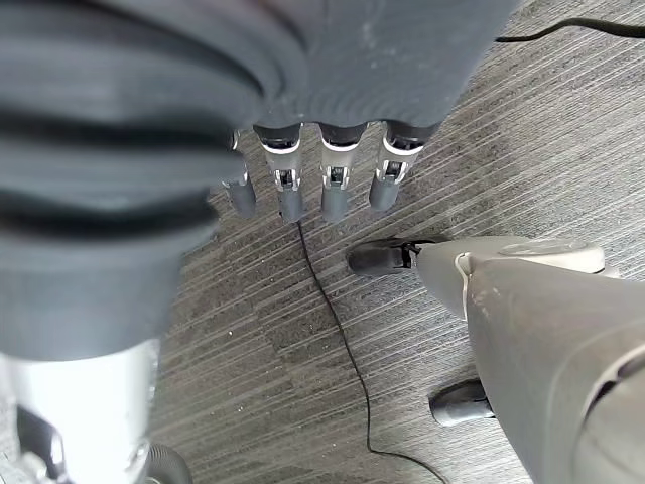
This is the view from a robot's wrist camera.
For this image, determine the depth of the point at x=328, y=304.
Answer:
636 mm, roughly.
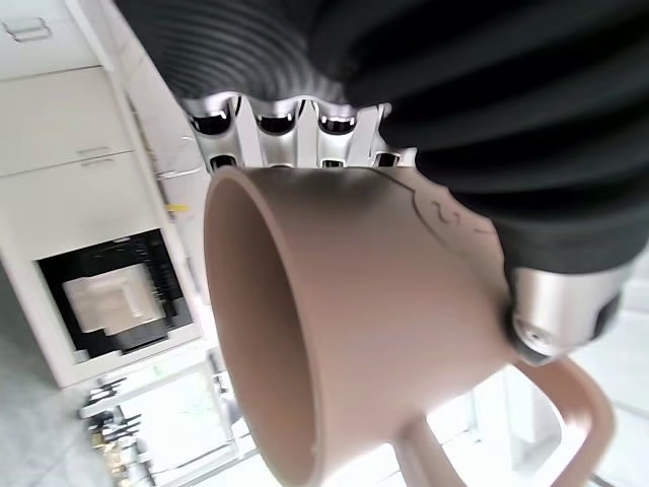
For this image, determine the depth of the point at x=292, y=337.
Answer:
145 mm, roughly.
